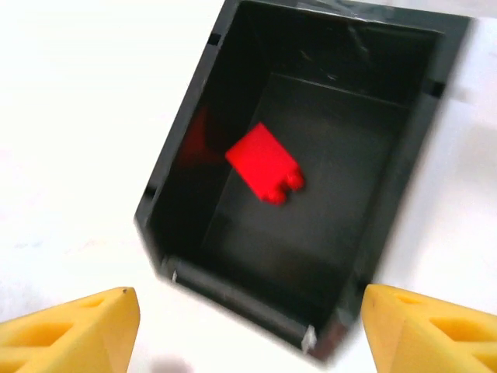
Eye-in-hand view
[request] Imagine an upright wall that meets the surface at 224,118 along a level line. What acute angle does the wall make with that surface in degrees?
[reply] 3 degrees.
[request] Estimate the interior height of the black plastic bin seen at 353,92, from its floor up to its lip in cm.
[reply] 7.4 centimetres.
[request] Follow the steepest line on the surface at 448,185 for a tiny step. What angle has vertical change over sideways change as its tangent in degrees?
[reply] 0 degrees.
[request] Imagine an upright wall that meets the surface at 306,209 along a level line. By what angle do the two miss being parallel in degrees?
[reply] 90 degrees.
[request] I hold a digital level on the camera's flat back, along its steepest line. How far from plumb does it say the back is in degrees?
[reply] 71 degrees.
